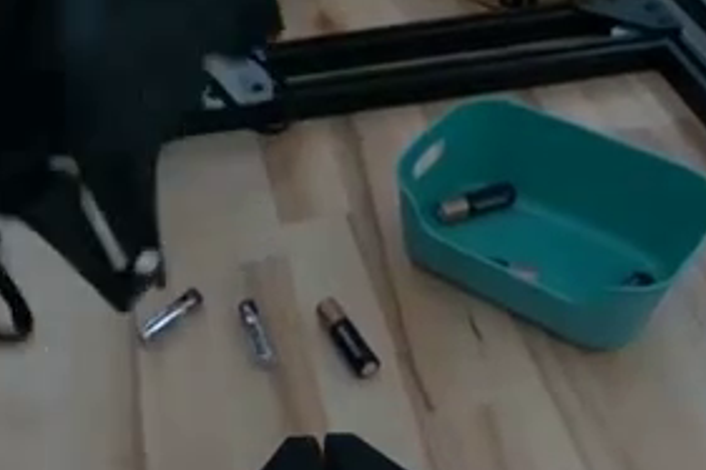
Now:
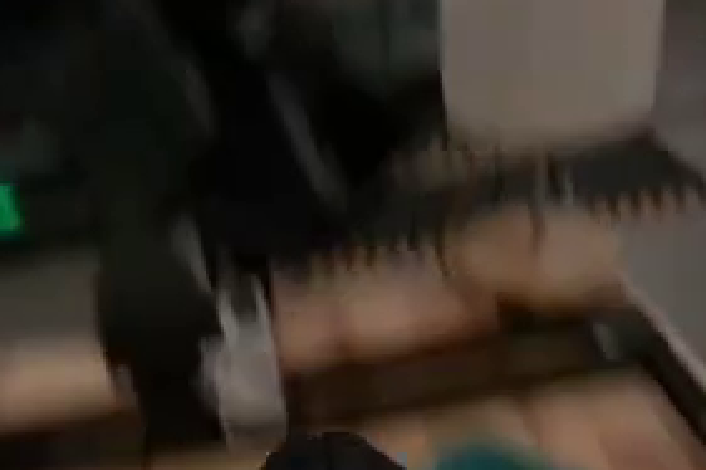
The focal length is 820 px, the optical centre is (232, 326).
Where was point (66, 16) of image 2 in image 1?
out of view
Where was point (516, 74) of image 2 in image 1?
out of view
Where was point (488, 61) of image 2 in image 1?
out of view
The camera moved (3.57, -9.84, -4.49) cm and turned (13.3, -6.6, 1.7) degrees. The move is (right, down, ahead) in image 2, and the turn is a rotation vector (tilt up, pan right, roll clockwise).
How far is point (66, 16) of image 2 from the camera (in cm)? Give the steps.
In image 1: out of view, so can't triangulate
Estimated depth ≈ 18.0 cm
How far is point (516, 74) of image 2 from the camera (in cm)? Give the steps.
In image 1: out of view, so can't triangulate
Estimated depth ≈ 58.2 cm
